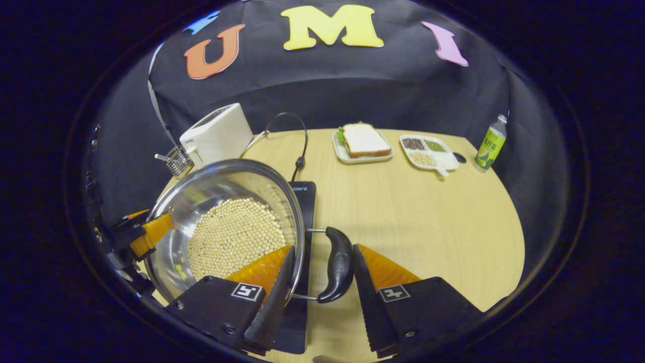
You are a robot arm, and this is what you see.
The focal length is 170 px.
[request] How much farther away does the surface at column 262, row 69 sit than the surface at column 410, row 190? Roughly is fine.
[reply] around 100 mm
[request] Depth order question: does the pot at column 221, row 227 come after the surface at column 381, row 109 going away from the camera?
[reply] no
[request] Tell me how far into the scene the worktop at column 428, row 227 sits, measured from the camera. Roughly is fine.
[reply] around 247 mm
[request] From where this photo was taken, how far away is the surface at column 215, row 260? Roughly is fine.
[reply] around 175 mm
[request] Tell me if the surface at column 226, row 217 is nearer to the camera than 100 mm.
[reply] no
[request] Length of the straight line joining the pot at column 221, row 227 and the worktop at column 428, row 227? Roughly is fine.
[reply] around 359 mm
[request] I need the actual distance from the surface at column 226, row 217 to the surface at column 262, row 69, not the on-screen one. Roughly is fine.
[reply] around 574 mm
